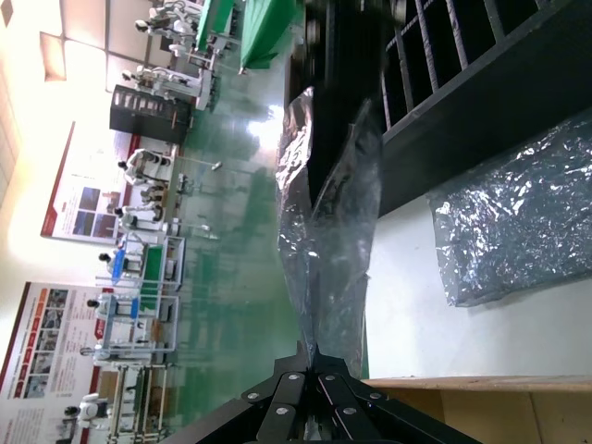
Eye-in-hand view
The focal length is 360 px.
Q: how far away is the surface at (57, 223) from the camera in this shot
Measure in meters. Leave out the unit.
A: 6.94
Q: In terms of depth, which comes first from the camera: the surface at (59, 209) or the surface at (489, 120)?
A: surface at (489, 120)
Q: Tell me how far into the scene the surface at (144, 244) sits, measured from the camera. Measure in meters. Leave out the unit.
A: 6.50
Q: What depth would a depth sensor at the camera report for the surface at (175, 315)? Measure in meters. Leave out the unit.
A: 6.36
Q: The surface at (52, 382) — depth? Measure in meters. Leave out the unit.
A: 6.22
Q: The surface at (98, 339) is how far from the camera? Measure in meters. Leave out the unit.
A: 6.62
